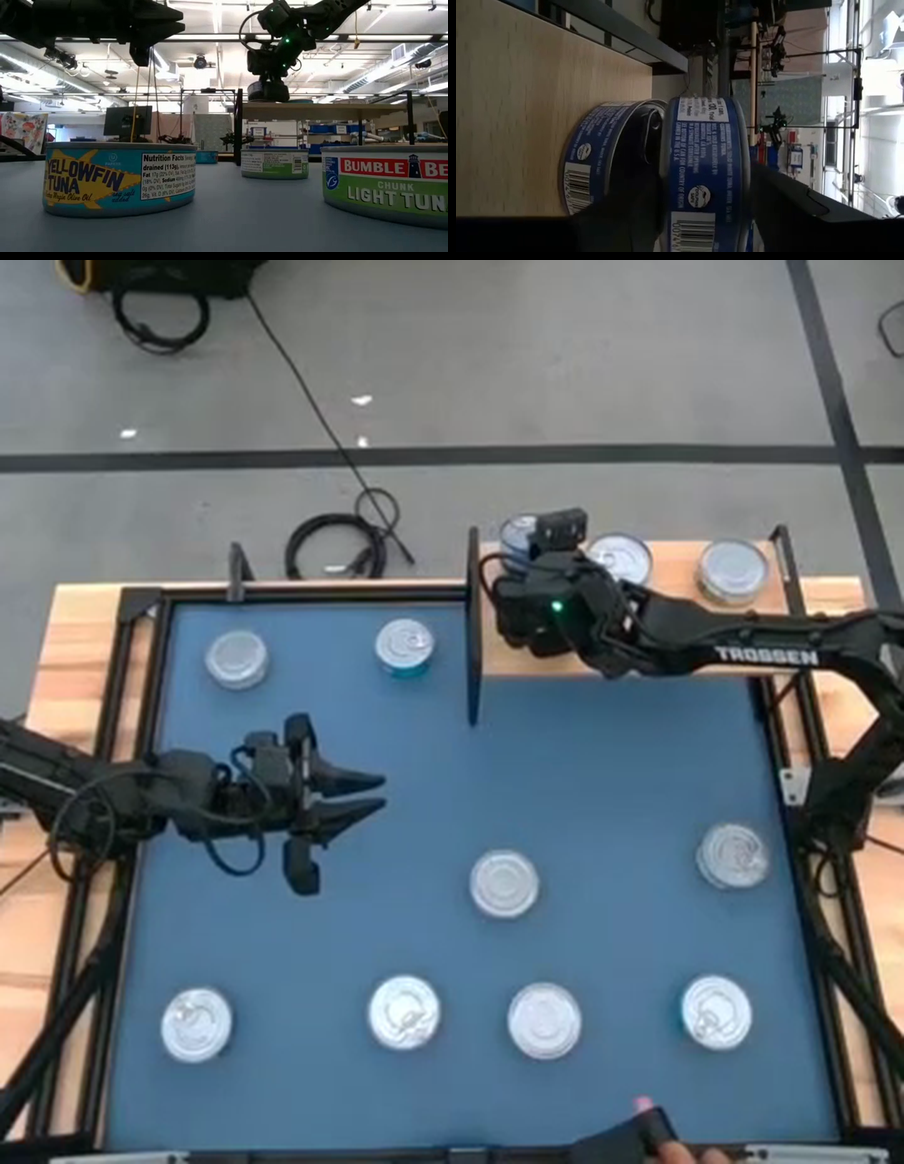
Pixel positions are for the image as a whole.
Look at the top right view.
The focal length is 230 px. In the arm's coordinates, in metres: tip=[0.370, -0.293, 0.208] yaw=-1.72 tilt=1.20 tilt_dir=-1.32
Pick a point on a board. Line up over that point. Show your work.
Board: at (520, 105)
Spot straight below the gripper: (595, 159)
Error right in the image ≈ -0.043 m
Error up in the image ≈ 0.028 m
Image right, in the arm's axes = (cos(yaw), sin(yaw)) = (cos(-1.72), sin(-1.72)) = (-0.149, -0.989)
Image up, in the arm's axes = (-sin(yaw), cos(yaw)) = (0.989, -0.149)
Move = error right × image right + error up × image up = -0.043 × (-0.149, -0.989) + 0.028 × (0.989, -0.149) = (0.034, 0.038) m
Goal = tip + move = (0.370, -0.293) + (0.034, 0.038) = (0.404, -0.255) m
Distance to move = √(0.034² + 0.038²) = 0.051 m
Already lined up (within 0.02 m)? 0.051 ≥ 0.02, so no
